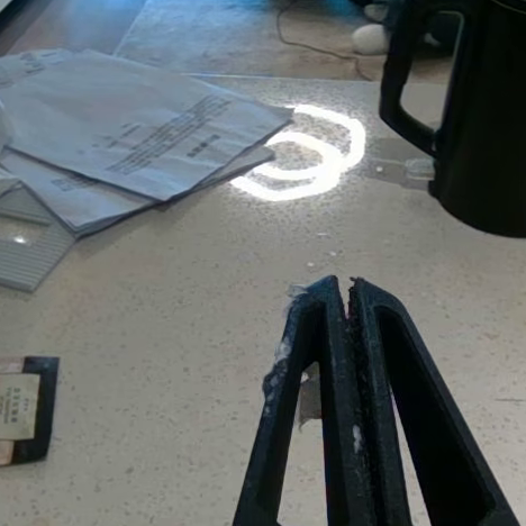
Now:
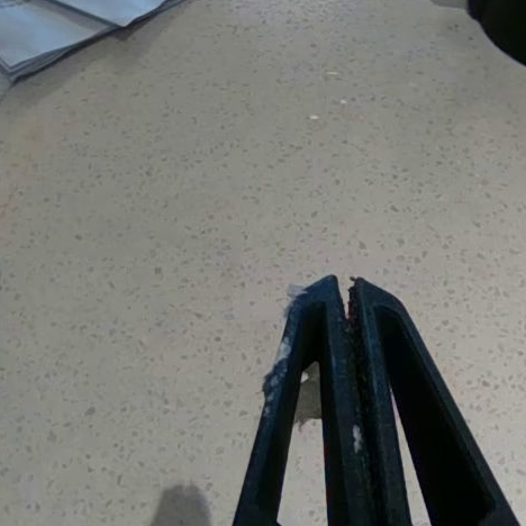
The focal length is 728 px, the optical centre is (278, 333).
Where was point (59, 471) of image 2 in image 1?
[102, 514]
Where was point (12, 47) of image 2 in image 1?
[78, 214]
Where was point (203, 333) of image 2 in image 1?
[222, 413]
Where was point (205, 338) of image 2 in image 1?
[223, 417]
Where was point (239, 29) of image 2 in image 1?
[252, 205]
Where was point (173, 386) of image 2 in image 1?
[197, 451]
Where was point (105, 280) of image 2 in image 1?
[144, 376]
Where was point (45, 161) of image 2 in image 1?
[100, 293]
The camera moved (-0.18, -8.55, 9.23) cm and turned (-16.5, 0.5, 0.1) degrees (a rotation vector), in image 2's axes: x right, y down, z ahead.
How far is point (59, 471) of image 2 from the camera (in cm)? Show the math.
Same point in image 1: (102, 514)
Lens distortion: small
With the camera's turn undone = (102, 514) rotated by (16.5, -0.5, -0.1) degrees = (101, 301)
Parallax in y = 301 - 471 = -170 px
Pixels from centre = 301 - 333 = -32 px
Depth = (focal length * move down - pixels from centre * move ahead) / parallax = (728 * (-8.55) - (-32) * 9.23) / (-170) = (-6224.4 - (-295.36)) / (-170) = -5929.04 / (-170) = 34.9 cm
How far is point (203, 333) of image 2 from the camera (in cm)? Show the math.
Same point in image 1: (222, 413)
Lens distortion: small
With the camera's turn undone = (222, 413) rotated by (16.5, -0.5, -0.1) degrees = (215, 202)
Parallax in y = 202 - 333 = -131 px
Pixels from centre = 202 - 333 = -131 px
Depth = (focal length * move down - pixels from centre * move ahead) / parallax = (728 * (-8.55) - (-131) * 9.23) / (-131) = (-6224.4 - (-1209.13)) / (-131) = -5015.27 / (-131) = 38.3 cm
